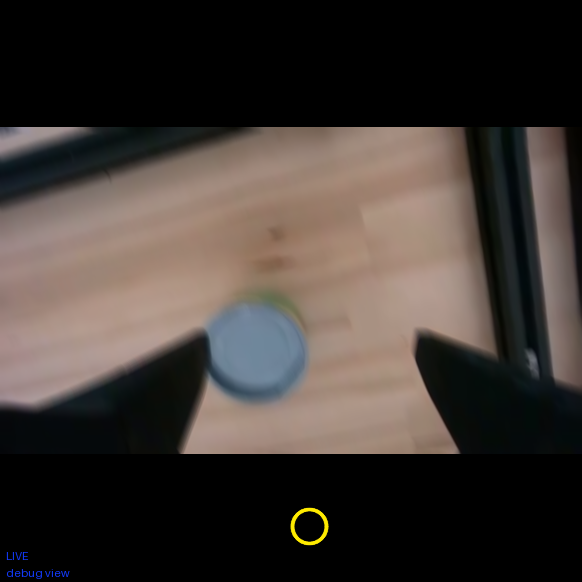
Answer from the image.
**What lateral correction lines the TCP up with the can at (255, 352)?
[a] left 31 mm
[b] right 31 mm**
[a]

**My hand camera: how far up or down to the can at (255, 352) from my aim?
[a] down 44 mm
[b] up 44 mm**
[a]

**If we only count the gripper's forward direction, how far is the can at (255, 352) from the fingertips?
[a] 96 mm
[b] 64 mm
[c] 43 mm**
[b]

